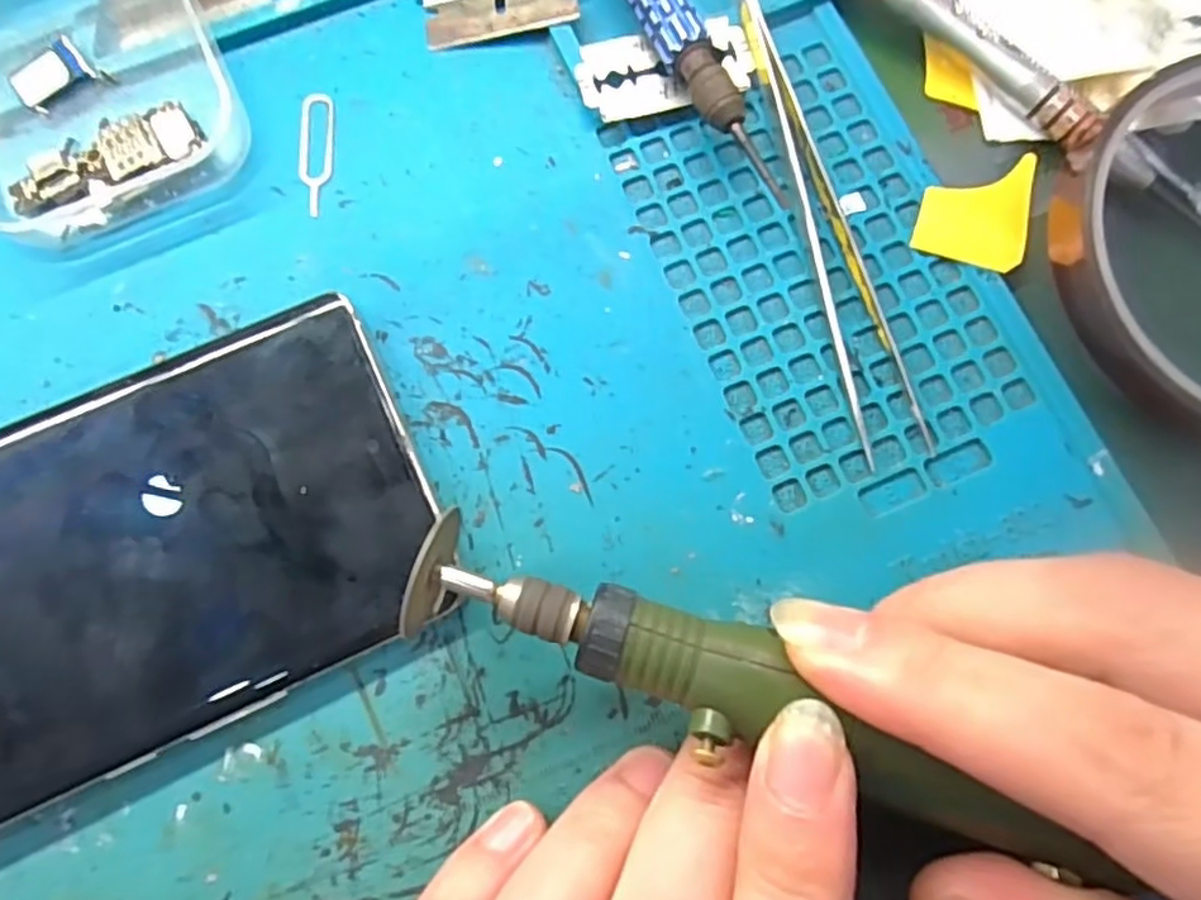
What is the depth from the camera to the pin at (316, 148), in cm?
17.9
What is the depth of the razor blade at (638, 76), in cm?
18.1
